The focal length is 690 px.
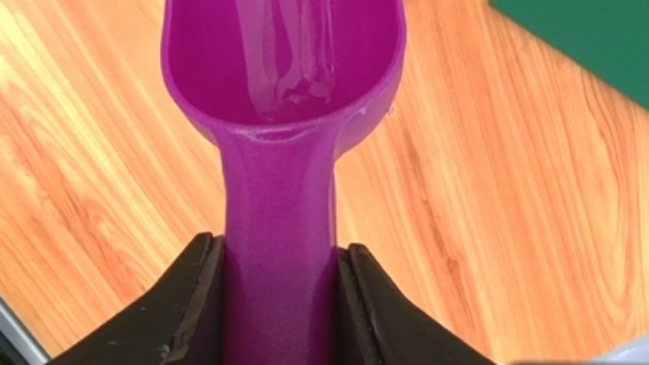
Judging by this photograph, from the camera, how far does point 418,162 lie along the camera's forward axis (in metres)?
0.423

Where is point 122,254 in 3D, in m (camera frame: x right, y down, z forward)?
(-0.120, 0.043, 0.402)

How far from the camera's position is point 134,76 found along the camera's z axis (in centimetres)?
35.6

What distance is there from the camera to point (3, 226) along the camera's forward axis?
375mm

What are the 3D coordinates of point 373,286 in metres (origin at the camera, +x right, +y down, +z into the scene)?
(0.008, 0.017, 0.111)

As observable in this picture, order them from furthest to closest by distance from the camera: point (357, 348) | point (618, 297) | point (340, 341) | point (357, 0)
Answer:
point (618, 297) > point (357, 0) > point (340, 341) > point (357, 348)

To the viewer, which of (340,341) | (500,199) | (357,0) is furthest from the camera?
(500,199)

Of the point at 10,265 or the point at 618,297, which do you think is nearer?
the point at 10,265

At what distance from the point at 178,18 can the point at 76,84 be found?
23.9cm

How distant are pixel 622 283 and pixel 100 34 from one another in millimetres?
402

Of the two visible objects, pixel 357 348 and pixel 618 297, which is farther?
pixel 618 297

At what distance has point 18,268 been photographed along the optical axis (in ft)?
1.276

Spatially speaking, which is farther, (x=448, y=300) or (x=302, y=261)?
(x=448, y=300)

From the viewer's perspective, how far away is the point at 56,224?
383 millimetres

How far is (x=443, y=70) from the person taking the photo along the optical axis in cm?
39.9

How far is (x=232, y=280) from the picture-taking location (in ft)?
0.390

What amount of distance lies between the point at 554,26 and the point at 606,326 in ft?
0.834

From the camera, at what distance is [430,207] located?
0.440m

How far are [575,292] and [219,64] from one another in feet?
1.418

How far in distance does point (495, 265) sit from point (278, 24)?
370mm

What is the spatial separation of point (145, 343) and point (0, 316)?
14.32 inches

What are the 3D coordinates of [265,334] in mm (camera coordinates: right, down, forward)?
(-10, 25, 115)

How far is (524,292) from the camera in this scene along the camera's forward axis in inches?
19.43
